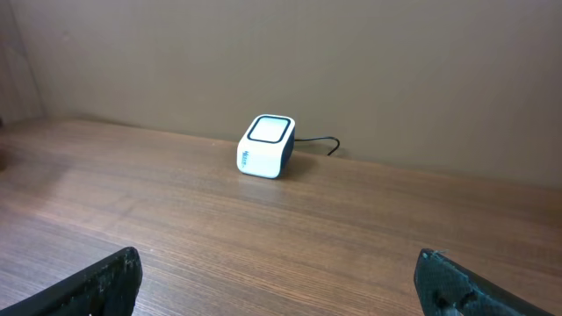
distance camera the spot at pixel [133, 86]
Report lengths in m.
0.760 m
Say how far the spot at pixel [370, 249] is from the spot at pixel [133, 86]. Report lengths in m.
0.712 m
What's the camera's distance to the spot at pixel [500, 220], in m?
0.428 m
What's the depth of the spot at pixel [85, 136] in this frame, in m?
0.729 m
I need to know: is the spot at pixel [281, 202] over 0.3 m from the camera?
yes
